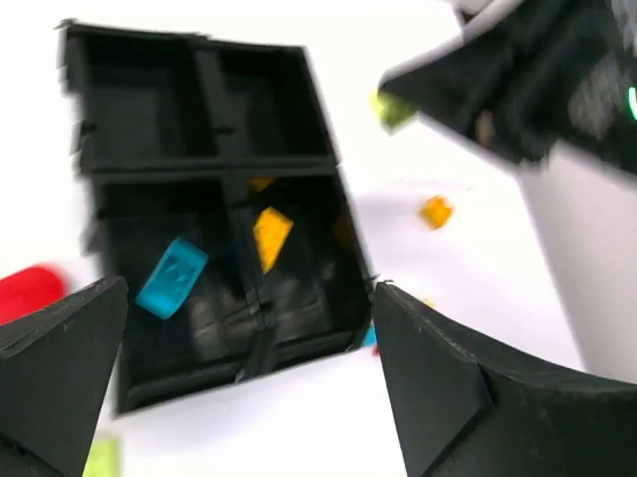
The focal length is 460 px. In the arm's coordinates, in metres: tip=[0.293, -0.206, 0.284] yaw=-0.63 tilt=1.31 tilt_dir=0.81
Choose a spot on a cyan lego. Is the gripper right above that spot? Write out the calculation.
Cyan lego: at (171, 279)
Going straight down, the gripper lands at: (110, 373)
Gap right in the picture ≈ 0.032 m
Gap up in the picture ≈ 0.074 m
Picture right, in the arm's axes = (cos(yaw), sin(yaw)) = (cos(-0.63), sin(-0.63)) = (0.808, -0.589)
Picture up, in the arm's axes = (-sin(yaw), cos(yaw)) = (0.589, 0.808)
Move = gap right × picture right + gap up × picture up = 0.032 × (0.808, -0.589) + 0.074 × (0.589, 0.808) = (0.069, 0.041) m
Target = tip + move = (0.293, -0.206) + (0.069, 0.041) = (0.362, -0.165) m
Distance to move = √(0.069² + 0.041²) = 0.080 m
Lined up (within 0.02 m)? 0.080 ≥ 0.02, so no
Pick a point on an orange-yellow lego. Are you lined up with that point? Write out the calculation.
Orange-yellow lego: at (272, 237)
Going straight down, the gripper lands at: (110, 373)
Gap right in the picture ≈ 0.134 m
Gap up in the picture ≈ 0.137 m
Picture right, in the arm's axes = (cos(yaw), sin(yaw)) = (cos(-0.63), sin(-0.63)) = (0.808, -0.589)
Picture up, in the arm's axes = (-sin(yaw), cos(yaw)) = (0.589, 0.808)
Move = gap right × picture right + gap up × picture up = 0.134 × (0.808, -0.589) + 0.137 × (0.589, 0.808) = (0.189, 0.032) m
Target = tip + move = (0.293, -0.206) + (0.189, 0.032) = (0.482, -0.174) m
Distance to move = √(0.189² + 0.032²) = 0.192 m
Lined up (within 0.02 m)? 0.192 ≥ 0.02, so no
